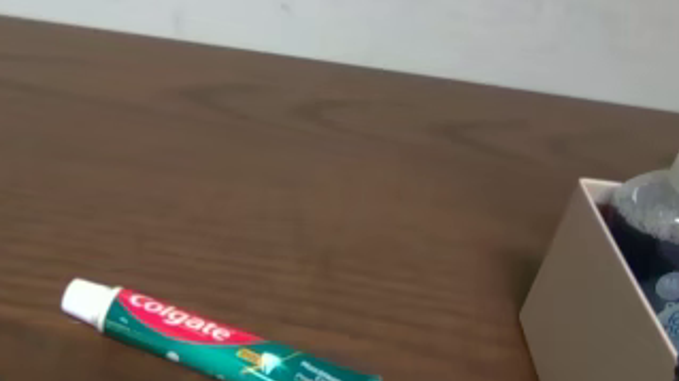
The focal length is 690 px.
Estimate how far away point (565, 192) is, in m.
0.495
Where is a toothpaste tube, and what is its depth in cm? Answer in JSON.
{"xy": [252, 362], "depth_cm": 29.5}
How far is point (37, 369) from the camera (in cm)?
29.1
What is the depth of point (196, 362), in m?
0.297
